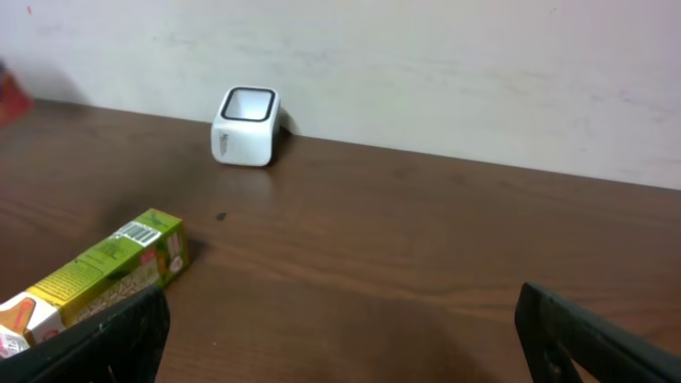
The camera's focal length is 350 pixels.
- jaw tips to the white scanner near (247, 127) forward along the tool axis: 15.9 in
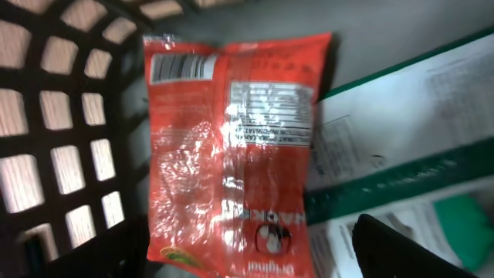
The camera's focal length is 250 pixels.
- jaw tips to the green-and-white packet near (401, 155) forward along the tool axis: 1.9 in
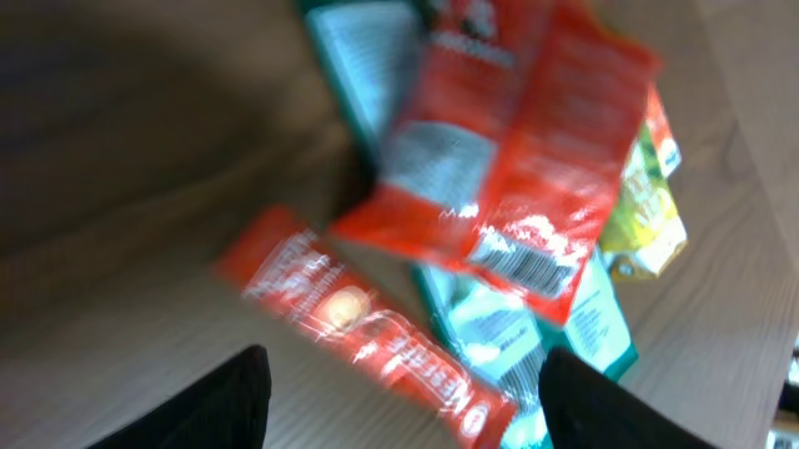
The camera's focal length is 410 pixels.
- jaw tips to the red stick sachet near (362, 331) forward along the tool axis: 2.4 in
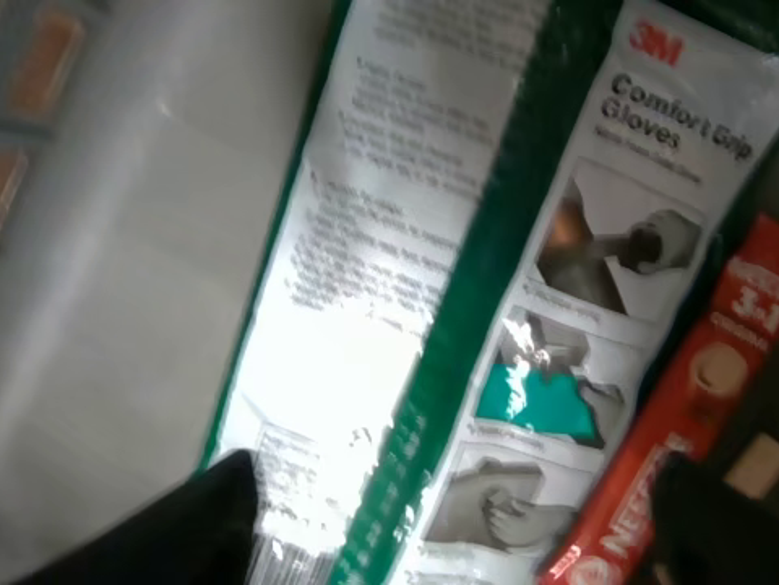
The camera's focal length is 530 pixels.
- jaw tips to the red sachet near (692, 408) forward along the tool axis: 2.9 in
